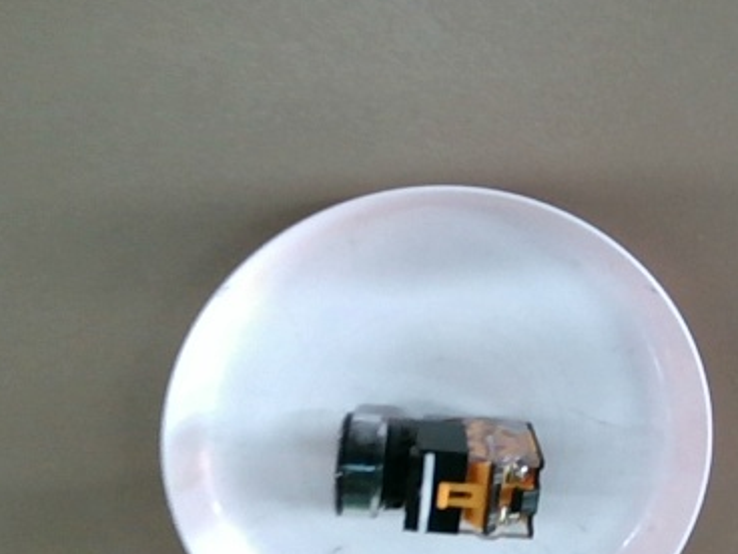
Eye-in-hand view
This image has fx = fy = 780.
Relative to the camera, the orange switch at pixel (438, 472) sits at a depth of 23.8 centimetres.
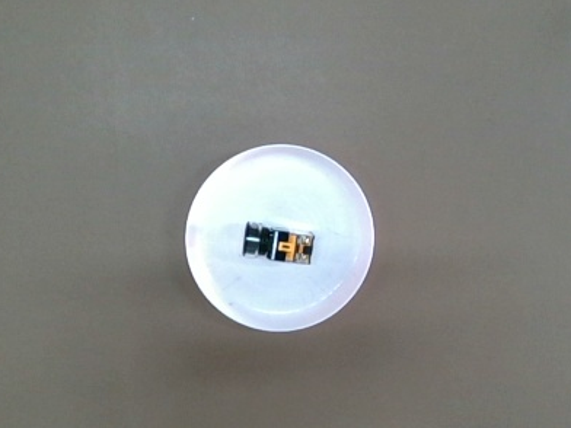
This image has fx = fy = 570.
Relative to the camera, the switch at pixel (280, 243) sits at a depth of 53.4 centimetres.
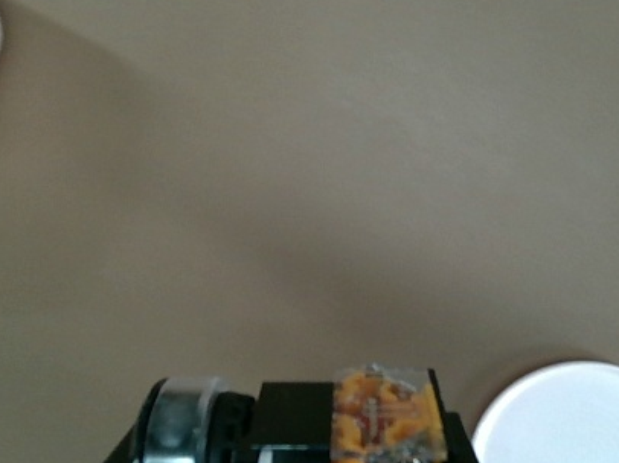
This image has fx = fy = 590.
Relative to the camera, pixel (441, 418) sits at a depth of 12.7 centimetres.
